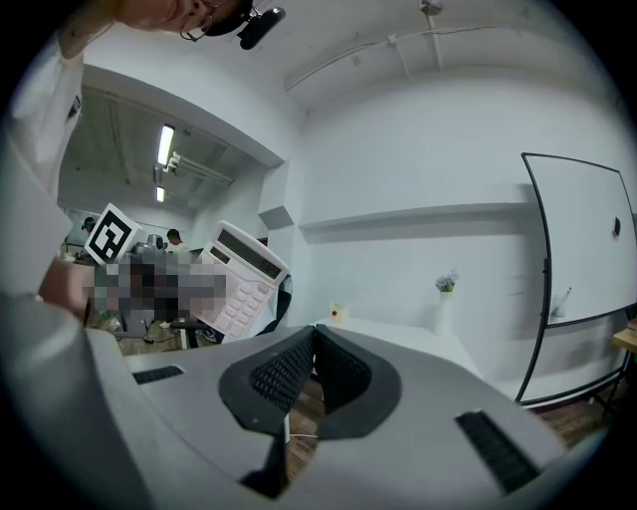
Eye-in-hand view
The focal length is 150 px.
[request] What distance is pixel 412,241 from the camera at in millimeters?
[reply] Around 953 millimetres.
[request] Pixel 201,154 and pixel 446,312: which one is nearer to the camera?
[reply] Pixel 446,312.
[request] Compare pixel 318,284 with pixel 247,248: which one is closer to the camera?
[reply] Pixel 247,248.
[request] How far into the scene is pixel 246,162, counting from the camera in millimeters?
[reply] Around 2675 millimetres.
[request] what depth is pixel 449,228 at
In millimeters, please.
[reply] Around 816 millimetres.
